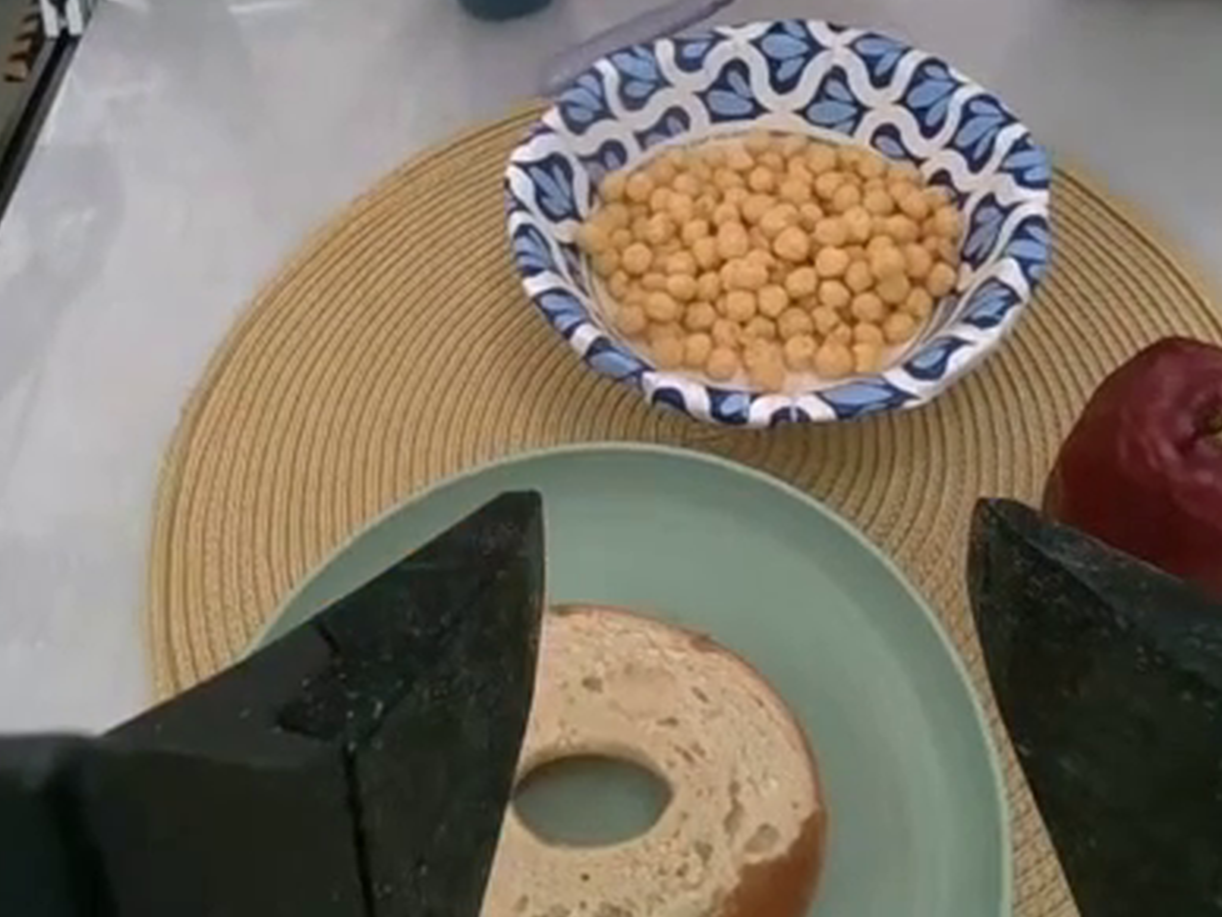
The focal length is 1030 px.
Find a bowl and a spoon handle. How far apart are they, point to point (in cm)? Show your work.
Bowl: pixel (814, 77), depth: about 38.9 cm
Spoon handle: pixel (700, 1), depth: about 46.9 cm
Offset in the image plane: about 7.0 cm
Depth offset = 46.9 - 38.9 = 8.0 cm
Straight-line distance = sqrt(offset in the image plane^2 + depth offset^2) = sqrt(7.0^2 + 8.0^2) = 10.6 cm
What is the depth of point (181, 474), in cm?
33.6
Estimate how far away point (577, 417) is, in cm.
33.9
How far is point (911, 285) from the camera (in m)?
0.347
